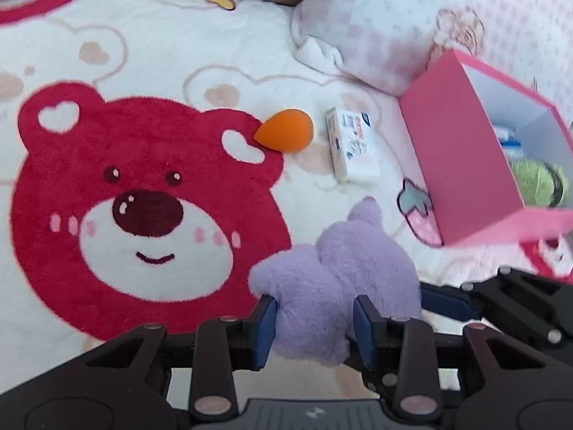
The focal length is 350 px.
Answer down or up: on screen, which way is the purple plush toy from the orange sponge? down
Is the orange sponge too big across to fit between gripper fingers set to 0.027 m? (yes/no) yes
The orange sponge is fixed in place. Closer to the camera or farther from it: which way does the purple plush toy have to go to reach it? farther
